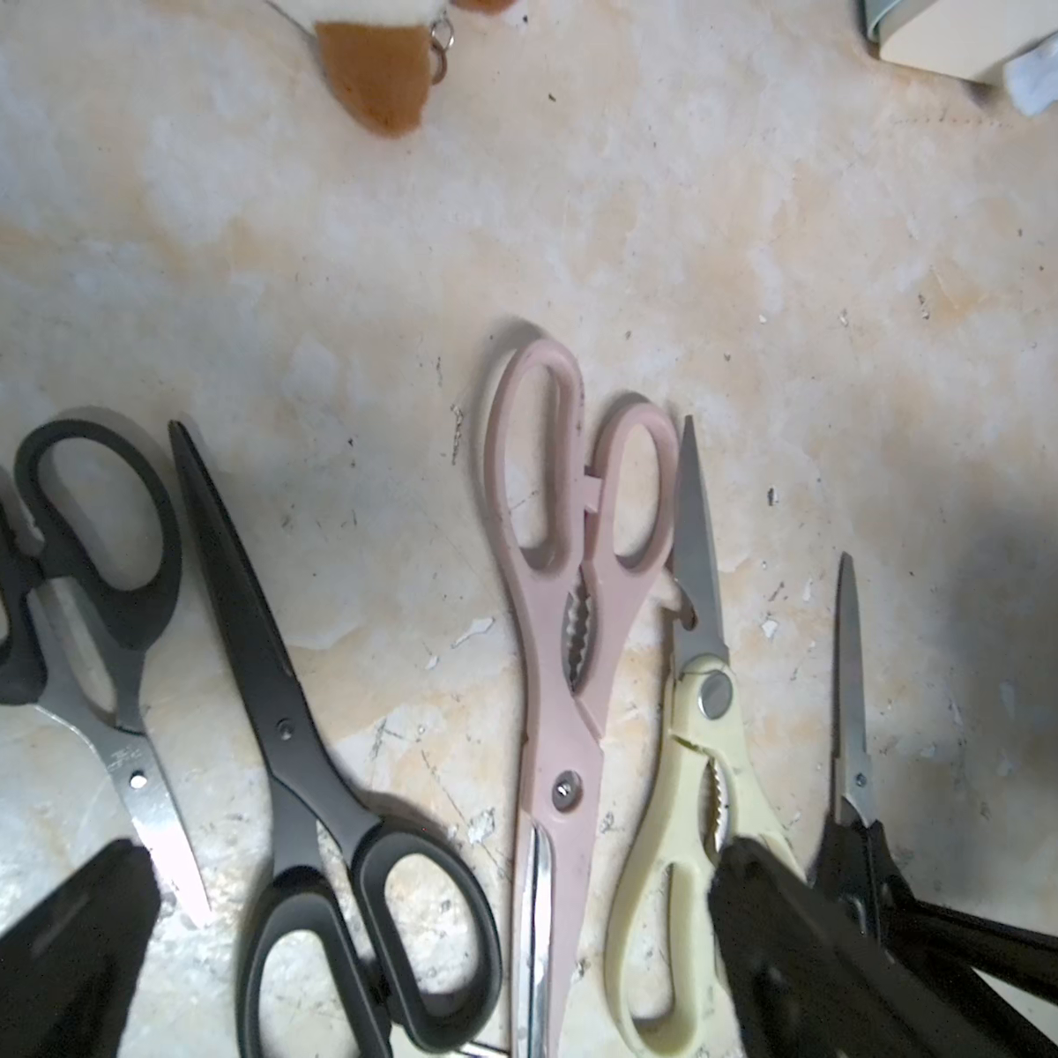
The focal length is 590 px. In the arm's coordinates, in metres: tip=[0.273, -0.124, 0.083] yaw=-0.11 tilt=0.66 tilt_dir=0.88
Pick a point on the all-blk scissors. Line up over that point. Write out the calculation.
All-blk scissors: at (285, 732)
Where the gripper would land: (347, 747)
Error right in the picture ≈ -0.018 m
Error up in the picture ≈ 0.007 m
Picture right, in the arm's axes = (cos(yaw), sin(yaw)) = (cos(-0.11), sin(-0.11)) = (0.994, -0.110)
Picture up, in the arm's axes = (-sin(yaw), cos(yaw)) = (0.110, 0.994)
Move = error right * picture right + error up * picture up = -0.018 * (0.994, -0.110) + 0.007 * (0.110, 0.994) = (-0.017, 0.009) m
Target = tip + move = (0.273, -0.124) + (-0.017, 0.009) = (0.256, -0.115) m
Distance to move = sqrt((-0.017)^2 + 0.009^2) = 0.019 m
Lined up before moving (within 0.02 m)? 0.019 < 0.02, so yes
